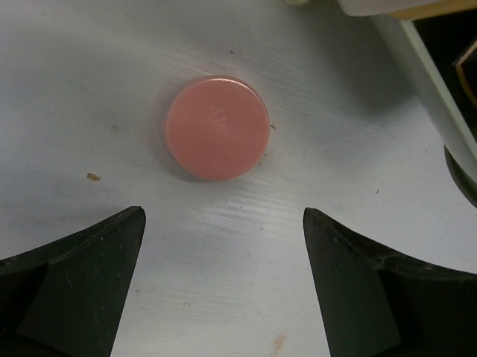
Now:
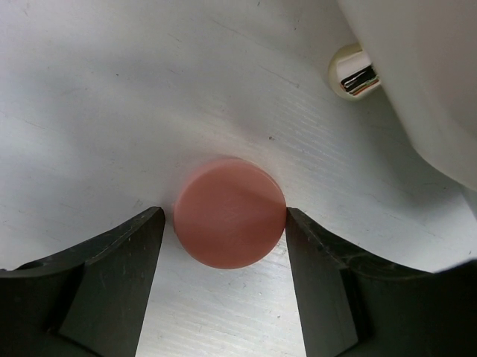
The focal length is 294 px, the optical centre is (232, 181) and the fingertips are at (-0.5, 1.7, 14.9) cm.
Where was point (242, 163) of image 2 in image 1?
[215, 77]
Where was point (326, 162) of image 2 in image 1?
[286, 72]
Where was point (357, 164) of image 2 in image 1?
[315, 72]
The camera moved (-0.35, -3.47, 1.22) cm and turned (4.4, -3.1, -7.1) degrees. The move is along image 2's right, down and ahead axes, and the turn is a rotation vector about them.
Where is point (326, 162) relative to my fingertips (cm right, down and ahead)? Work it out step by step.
Same point in image 1: (286, 72)
Lens distortion: small
Without the rotation = (286, 72) rotated by (-4.4, 3.1, 7.1) degrees = (313, 104)
Shift in y = 104 - 162 = -58 px
Pixels from centre = 104 - 181 = -77 px
Depth = (focal length * move down - pixels from centre * move ahead) / shift = (294 * (-3.47) - (-77) * 1.22) / (-58) = (-1020.18 - (-93.94)) / (-58) = -926.24 / (-58) = 16.0 cm
Right of the camera = (x - centre x) * depth / focal length = (326 - 232) * 16.0 / 294 = 5.1 cm
Down from the camera = (y - centre y) * depth / focal length = (162 - 181) * 16.0 / 294 = -1.0 cm
From the fingertips = (right, down, depth) - fingertips = (5.1, -1.0, 16.0) - (-0.5, 1.7, 14.9) = (5.6, -2.7, 1.1) cm
Between the fingers? no
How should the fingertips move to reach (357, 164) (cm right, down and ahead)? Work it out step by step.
Same point in image 1: (315, 72)
Lens distortion: small
Without the rotation = (315, 72) rotated by (-4.4, 3.1, 7.1) degrees = (342, 107)
Shift in y = 107 - 164 = -57 px
Pixels from centre = 107 - 181 = -74 px
Depth = (focal length * move down - pixels from centre * move ahead) / shift = (294 * (-3.47) - (-74) * 1.22) / (-57) = (-1020.18 - (-90.28)) / (-57) = -929.9 / (-57) = 16.3 cm
Right of the camera = (x - centre x) * depth / focal length = (357 - 232) * 16.3 / 294 = 6.9 cm
Down from the camera = (y - centre y) * depth / focal length = (164 - 181) * 16.3 / 294 = -0.9 cm
From the fingertips = (right, down, depth) - fingertips = (6.9, -0.9, 16.3) - (-0.5, 1.7, 14.9) = (7.4, -2.6, 1.4) cm
Between the fingers? no
